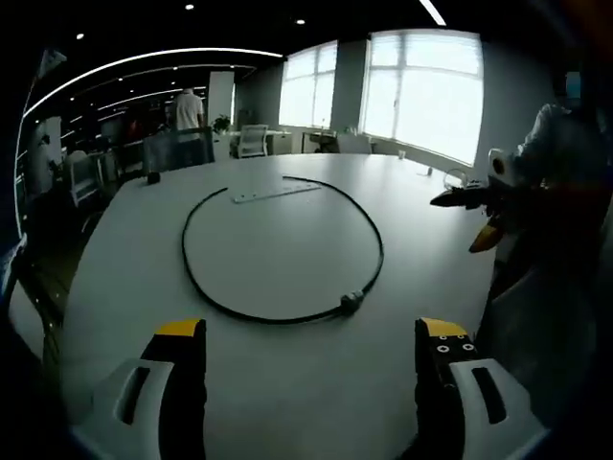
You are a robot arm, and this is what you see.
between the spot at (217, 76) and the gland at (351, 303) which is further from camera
the spot at (217, 76)
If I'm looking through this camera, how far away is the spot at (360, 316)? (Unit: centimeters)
24.3 centimeters
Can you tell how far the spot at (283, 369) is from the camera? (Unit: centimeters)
17.4 centimeters
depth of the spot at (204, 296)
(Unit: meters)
0.240 meters
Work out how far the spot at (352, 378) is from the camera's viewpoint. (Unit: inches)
6.6 inches
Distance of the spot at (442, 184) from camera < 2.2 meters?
yes
